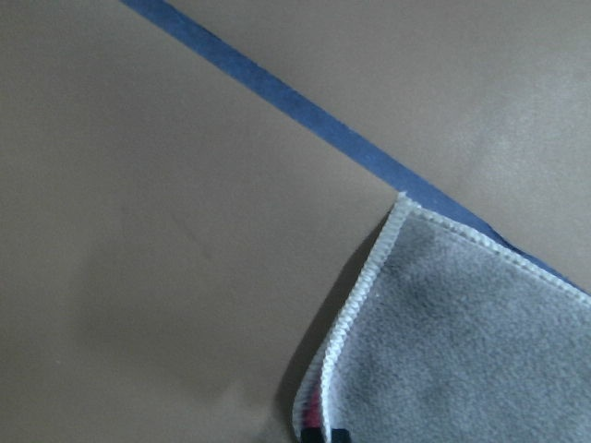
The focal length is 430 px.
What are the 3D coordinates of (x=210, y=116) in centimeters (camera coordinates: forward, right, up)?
(17.2, -3.4, 4.3)

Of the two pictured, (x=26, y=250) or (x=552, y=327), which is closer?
(x=26, y=250)

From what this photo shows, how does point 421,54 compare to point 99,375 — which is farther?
point 421,54

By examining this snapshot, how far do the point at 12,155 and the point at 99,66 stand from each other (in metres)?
0.047

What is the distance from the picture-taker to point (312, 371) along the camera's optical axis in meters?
0.169

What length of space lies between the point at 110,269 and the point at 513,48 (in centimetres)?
19.3

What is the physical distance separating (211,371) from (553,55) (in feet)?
0.651

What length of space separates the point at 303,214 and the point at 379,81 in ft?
0.213

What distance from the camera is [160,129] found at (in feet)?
0.555

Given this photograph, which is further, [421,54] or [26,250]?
[421,54]

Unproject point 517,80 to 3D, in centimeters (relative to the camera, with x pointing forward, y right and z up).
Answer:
(18.7, 9.7, 6.3)

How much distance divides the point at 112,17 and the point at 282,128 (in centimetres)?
8.0

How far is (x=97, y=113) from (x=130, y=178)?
0.094ft

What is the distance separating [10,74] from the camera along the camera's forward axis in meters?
0.164

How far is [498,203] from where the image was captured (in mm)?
183

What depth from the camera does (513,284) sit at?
0.590ft

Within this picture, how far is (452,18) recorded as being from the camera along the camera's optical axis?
0.185m

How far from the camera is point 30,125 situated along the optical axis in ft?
0.538

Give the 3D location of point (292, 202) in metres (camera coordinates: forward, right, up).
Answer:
(0.173, -0.001, 0.009)

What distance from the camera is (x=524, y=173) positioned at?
0.185m

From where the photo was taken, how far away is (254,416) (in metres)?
0.166
